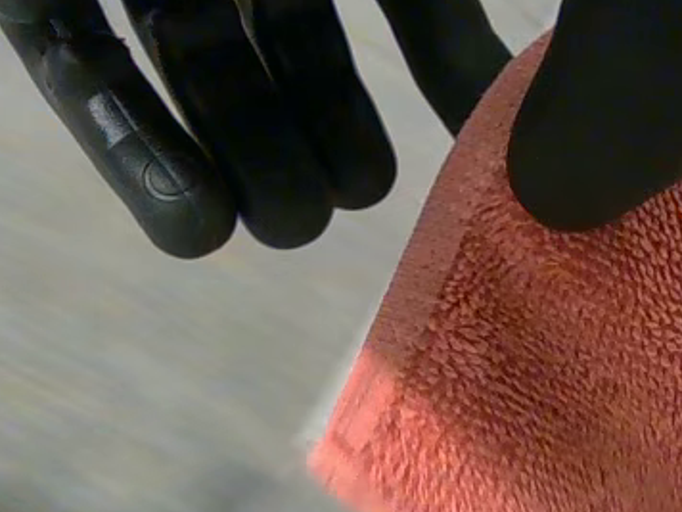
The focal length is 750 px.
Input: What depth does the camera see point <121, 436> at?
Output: 585 mm
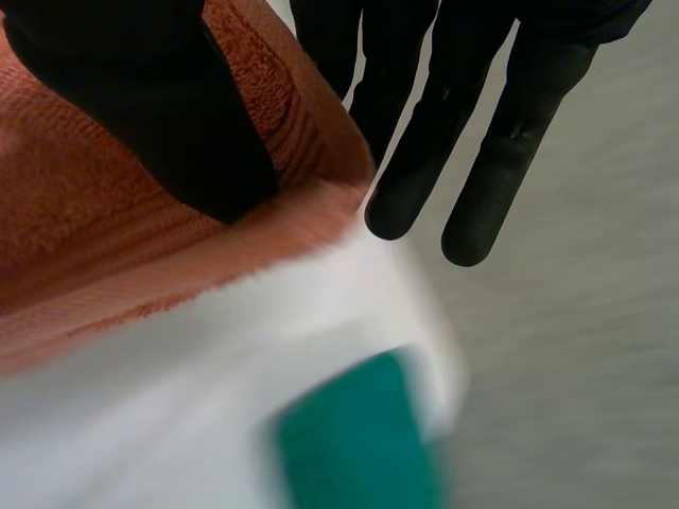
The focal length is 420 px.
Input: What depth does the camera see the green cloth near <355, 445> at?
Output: 328 mm
